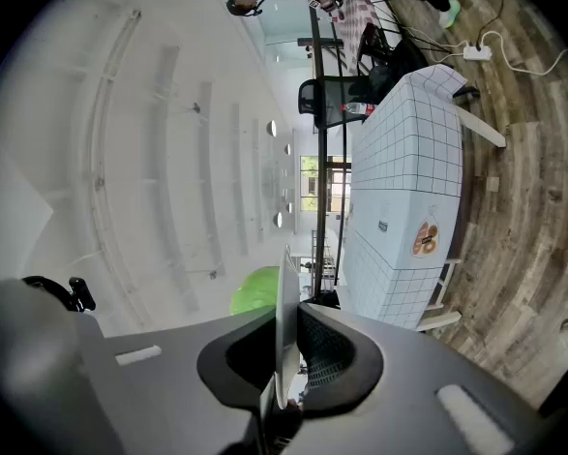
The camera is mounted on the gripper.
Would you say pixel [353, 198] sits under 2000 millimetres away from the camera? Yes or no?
Yes
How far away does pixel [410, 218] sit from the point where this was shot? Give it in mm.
394 millimetres
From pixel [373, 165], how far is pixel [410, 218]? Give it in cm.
40.5 centimetres
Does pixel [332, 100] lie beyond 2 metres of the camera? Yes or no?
No
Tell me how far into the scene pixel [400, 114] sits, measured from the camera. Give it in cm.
35.9 centimetres
